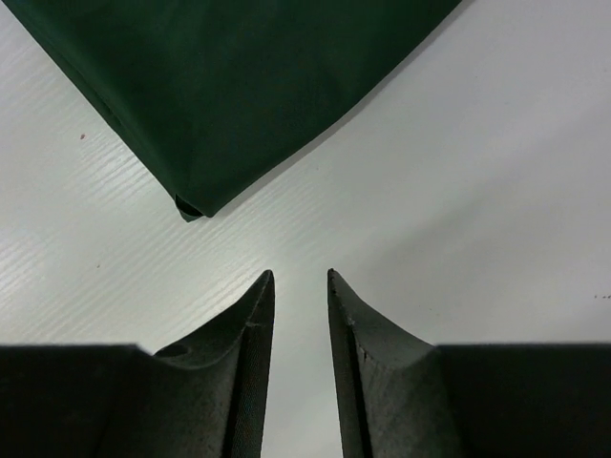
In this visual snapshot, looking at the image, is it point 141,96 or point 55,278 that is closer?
point 141,96

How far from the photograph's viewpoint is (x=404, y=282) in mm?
239

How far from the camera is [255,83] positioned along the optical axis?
219 mm

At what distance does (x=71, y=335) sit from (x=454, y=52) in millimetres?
305

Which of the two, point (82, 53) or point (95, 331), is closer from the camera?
point (82, 53)

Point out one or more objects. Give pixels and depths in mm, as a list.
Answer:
- napkin [239, 86]: 220 mm

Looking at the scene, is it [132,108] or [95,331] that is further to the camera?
[95,331]

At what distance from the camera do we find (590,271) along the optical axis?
0.234 m

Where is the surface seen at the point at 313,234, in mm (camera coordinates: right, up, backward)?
(6, -3, -236)

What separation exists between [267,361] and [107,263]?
16.4cm

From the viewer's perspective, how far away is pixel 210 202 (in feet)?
0.744

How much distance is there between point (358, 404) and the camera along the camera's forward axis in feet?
0.243

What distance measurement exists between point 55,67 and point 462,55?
0.796 ft

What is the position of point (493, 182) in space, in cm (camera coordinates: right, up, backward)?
(11.6, 2.9, -22.7)

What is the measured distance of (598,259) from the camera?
0.233 m

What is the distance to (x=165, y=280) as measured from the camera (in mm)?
244

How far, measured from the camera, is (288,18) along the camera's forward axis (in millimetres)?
213

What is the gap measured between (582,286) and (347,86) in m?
0.196
